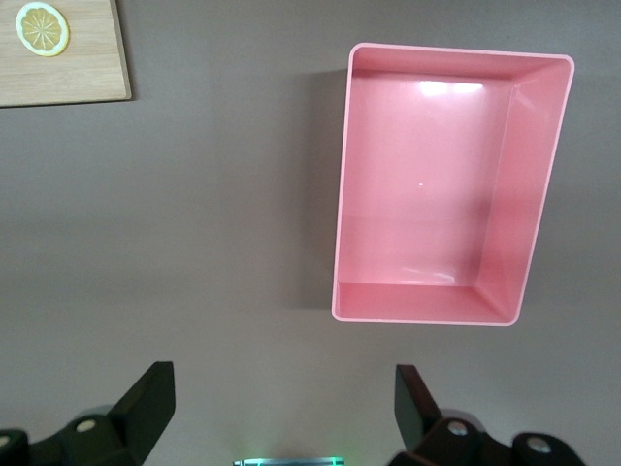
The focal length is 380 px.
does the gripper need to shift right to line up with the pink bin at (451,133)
yes

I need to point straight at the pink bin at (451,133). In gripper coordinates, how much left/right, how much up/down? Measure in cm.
Move the gripper 20.4 centimetres to the right and 15.6 centimetres up.

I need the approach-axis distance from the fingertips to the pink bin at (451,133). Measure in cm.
36.6 centimetres from the fingertips.

